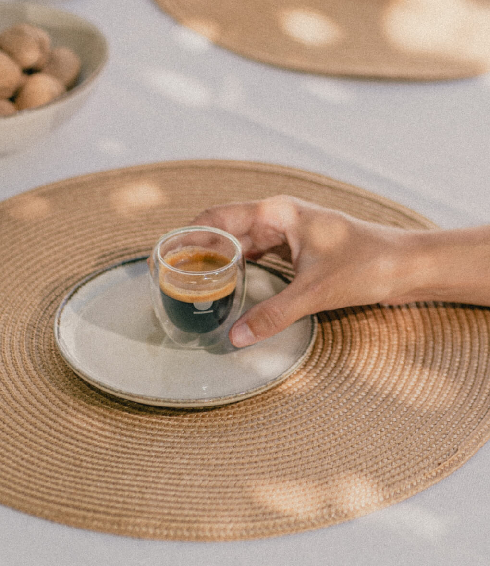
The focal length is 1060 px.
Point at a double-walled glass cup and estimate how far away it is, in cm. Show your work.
Pixel: (197, 285)
Opposite edges: (197, 347), (199, 226)
Span in pixels = √((199 − 197)² + (347 − 226)²) = 121 px
Actual span ≈ 7.3 cm
Depth = focal length × actual span ÷ span in pixels = 1060 × 7.3 ÷ 121 = 64.0 cm
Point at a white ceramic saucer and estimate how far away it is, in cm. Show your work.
Pixel: (152, 359)
Opposite edges: (54, 327), (301, 364)
Span in pixels = √((301 − 54)² + (364 − 327)²) = 250 px
Actual span ≈ 14.7 cm
Depth = focal length × actual span ÷ span in pixels = 1060 × 14.7 ÷ 250 = 62.3 cm
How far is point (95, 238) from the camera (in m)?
0.722
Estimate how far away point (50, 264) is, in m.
0.697
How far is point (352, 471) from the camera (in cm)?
56.6
